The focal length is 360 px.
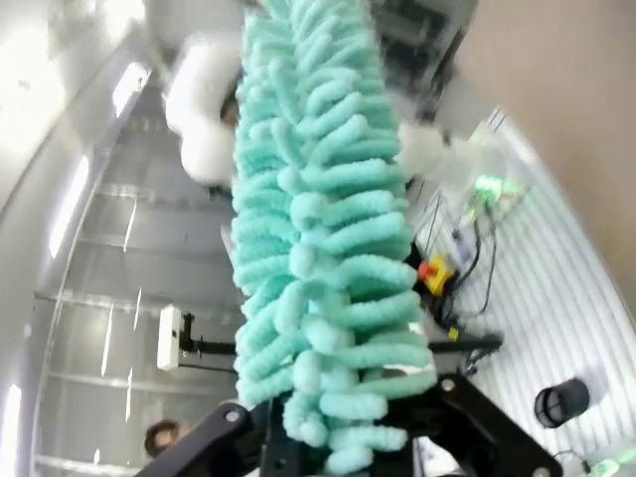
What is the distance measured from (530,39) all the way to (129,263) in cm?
308.8

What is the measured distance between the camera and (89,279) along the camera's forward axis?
2503 millimetres

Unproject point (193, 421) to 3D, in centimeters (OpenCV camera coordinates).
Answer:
(-88.6, 125.0, 220.5)

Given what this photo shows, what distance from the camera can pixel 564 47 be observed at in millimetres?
453

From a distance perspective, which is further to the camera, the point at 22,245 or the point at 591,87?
the point at 22,245

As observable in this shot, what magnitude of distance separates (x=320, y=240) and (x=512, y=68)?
715 mm

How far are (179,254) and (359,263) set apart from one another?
3.221 meters

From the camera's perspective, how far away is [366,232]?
10.1 cm

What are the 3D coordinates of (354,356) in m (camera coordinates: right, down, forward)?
(0.010, 0.030, 0.094)

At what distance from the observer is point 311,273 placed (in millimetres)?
100

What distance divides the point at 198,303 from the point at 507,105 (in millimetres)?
2737

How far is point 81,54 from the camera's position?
2.189 m

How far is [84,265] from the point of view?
255.3 cm

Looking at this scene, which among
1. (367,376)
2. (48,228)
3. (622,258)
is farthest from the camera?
(48,228)

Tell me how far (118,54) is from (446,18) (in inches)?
130.46

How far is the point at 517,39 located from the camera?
560 mm

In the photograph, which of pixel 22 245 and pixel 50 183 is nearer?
pixel 22 245

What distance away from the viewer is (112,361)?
2205 millimetres

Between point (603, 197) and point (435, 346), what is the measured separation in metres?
0.371

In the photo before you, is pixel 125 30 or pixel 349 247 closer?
pixel 349 247

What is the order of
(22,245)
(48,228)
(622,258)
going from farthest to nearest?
(48,228), (22,245), (622,258)

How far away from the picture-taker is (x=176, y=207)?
133.06 inches

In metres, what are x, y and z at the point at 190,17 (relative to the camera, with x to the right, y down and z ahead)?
(-2.055, -3.661, 4.632)
